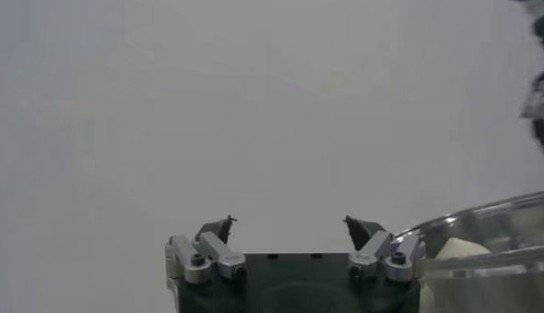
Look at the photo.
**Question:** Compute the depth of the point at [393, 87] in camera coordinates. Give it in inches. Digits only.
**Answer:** 27

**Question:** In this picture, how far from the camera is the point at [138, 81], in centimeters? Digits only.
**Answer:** 60

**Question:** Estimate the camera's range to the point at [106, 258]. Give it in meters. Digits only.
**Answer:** 0.56

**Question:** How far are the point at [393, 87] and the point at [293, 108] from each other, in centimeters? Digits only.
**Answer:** 24

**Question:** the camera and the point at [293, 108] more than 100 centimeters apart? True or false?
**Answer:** False

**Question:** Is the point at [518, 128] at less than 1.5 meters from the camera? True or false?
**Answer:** True

